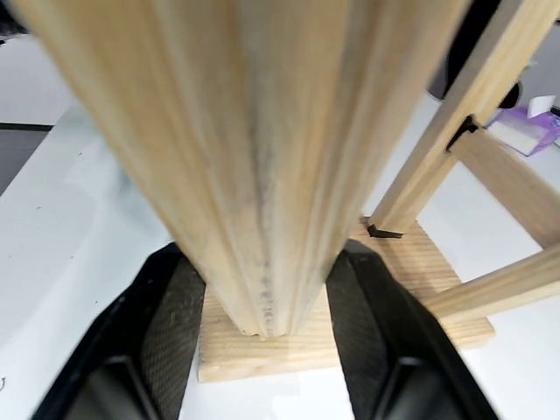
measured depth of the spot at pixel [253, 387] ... 17.5 centimeters
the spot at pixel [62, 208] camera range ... 25.4 centimeters
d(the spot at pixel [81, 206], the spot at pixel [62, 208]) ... 1.6 centimeters
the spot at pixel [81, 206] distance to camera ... 25.9 centimeters
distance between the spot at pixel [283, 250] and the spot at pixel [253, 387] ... 14.8 centimeters
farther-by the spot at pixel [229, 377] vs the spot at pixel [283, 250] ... 10.4 centimeters
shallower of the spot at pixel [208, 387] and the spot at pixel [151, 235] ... the spot at pixel [208, 387]
